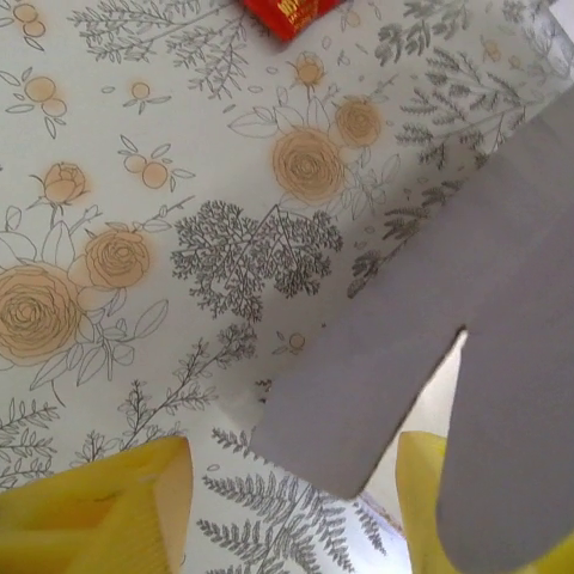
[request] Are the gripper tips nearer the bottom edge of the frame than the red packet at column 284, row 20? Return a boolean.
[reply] True
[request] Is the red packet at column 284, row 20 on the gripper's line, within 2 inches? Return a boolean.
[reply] False
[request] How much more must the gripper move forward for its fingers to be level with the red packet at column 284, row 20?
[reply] 20.4 centimetres
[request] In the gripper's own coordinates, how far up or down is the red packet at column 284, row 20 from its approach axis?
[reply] 9.1 centimetres up
